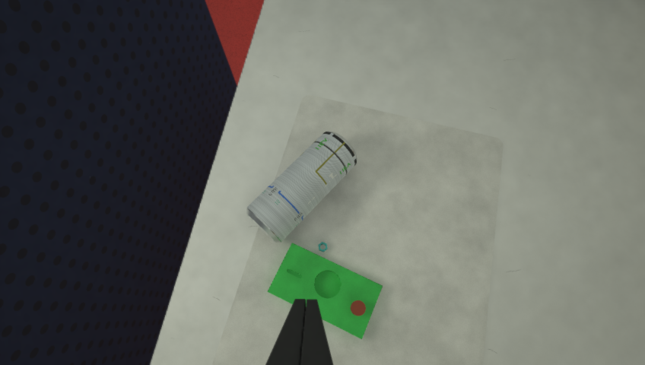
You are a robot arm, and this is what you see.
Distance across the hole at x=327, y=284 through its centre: 0.029 m
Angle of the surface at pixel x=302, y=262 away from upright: 90°
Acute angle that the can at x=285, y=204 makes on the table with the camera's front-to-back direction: 42°
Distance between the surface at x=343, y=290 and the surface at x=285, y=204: 0.111 m
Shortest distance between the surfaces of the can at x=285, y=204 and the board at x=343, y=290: 0.010 m
